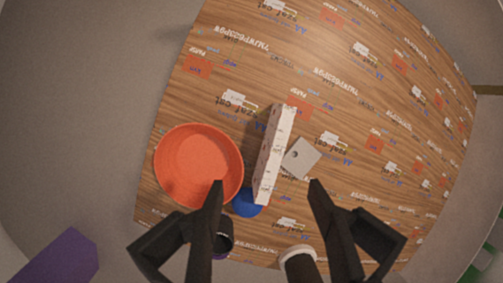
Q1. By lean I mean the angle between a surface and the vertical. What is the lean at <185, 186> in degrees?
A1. 33 deg

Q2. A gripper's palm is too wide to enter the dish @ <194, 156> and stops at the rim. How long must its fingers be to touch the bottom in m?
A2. 0.048 meters

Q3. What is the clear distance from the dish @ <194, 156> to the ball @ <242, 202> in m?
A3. 0.009 meters

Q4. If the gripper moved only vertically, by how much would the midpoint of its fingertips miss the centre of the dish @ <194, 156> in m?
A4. 0.098 meters

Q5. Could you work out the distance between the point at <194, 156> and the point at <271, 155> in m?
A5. 0.153 meters

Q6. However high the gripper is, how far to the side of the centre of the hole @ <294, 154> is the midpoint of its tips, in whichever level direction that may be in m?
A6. 0.079 meters

